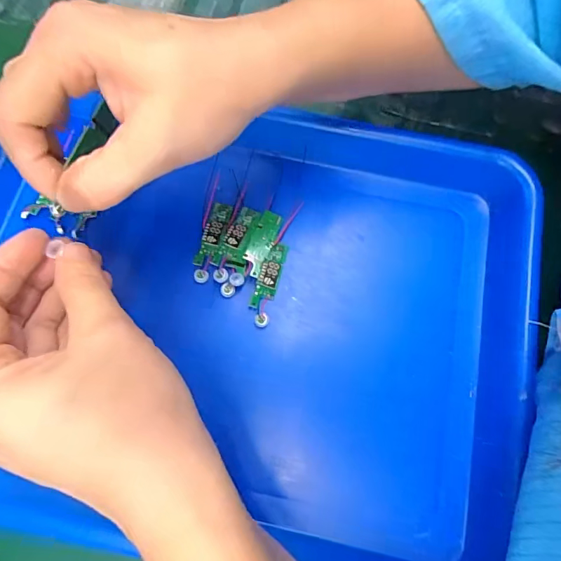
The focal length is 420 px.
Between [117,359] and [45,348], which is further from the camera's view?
[45,348]

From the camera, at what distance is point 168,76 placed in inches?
5.98

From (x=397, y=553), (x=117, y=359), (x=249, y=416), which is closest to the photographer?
(x=117, y=359)

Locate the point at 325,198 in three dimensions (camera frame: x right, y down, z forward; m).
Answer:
(0.028, -0.052, 0.267)

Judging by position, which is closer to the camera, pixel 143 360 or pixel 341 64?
pixel 143 360

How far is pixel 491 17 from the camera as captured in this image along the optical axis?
0.193 meters

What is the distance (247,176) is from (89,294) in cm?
13.6

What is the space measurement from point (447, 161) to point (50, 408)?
24.3 cm

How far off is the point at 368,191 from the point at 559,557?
0.663 feet

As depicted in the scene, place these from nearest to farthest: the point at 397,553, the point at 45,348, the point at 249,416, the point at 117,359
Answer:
1. the point at 117,359
2. the point at 45,348
3. the point at 397,553
4. the point at 249,416

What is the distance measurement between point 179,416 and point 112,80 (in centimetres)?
12.4

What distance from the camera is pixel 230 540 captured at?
13.9 cm

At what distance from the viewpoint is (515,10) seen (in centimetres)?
19.5

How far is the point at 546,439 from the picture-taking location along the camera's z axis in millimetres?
177

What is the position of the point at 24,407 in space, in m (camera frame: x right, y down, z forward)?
(-0.079, 0.039, 0.130)

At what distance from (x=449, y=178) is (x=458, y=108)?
0.057 metres

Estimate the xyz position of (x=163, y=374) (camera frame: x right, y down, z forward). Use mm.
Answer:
(-42, 34, 151)

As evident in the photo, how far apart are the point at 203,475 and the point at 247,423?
108 millimetres

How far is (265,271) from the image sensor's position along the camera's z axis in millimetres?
244

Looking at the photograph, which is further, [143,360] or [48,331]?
[48,331]

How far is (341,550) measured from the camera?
20.6 centimetres

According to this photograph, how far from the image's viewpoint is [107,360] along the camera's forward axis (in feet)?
0.468

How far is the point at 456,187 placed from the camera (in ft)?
0.878
